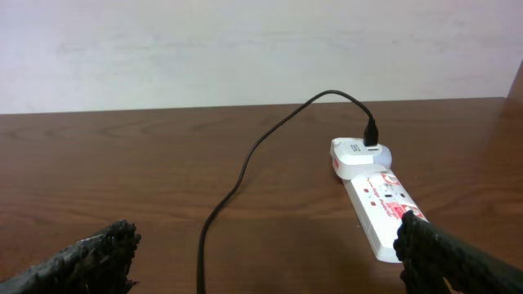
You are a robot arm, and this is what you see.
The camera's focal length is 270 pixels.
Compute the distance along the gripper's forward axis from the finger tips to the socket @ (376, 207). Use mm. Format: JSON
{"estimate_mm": 168}
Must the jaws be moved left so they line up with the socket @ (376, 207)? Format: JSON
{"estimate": false}
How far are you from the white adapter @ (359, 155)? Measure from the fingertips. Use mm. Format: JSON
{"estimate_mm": 265}
